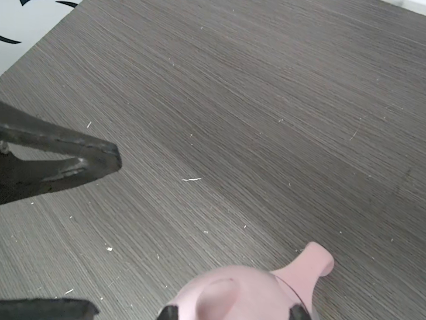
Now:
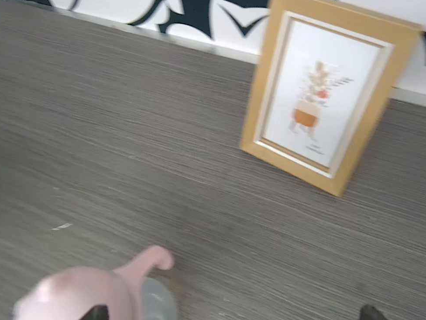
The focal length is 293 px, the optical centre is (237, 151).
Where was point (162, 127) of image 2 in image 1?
[322, 92]
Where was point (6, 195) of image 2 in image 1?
[143, 129]
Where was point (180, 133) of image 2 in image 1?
[346, 104]
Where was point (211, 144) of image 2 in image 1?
[389, 129]
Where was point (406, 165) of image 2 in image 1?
out of view
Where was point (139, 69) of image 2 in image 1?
[301, 18]
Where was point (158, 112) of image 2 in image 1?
[319, 73]
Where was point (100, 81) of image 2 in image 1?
[253, 24]
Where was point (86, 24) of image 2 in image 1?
out of view
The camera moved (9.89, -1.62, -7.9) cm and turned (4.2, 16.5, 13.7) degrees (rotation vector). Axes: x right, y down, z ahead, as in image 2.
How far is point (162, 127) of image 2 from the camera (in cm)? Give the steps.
In image 1: (322, 92)
Lens distortion: small
Without the rotation = (322, 92) rotated by (-4.2, -16.5, -13.7) degrees = (223, 108)
Parallax in x = 223 − 162 = 61 px
Pixels from centre = 223 − 237 = -14 px
Depth = (focal length × move right − pixels from centre × move ahead) ÷ parallax = (293 × 9.89 − (-14) × (-7.9)) ÷ 61 = (2897.77 − 110.6) ÷ 61 = 2787.17 ÷ 61 = 45.7 cm
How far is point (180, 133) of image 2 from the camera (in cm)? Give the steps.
In image 1: (346, 104)
Lens distortion: small
Without the rotation = (346, 104) rotated by (-4.2, -16.5, -13.7) degrees = (247, 115)
Parallax in x = 247 − 180 = 67 px
Pixels from centre = 247 − 237 = 10 px
Depth = (focal length × move right − pixels from centre × move ahead) ÷ parallax = (293 × 9.89 − 10 × (-7.9)) ÷ 67 = (2897.77 − (-79)) ÷ 67 = 2976.77 ÷ 67 = 44.4 cm
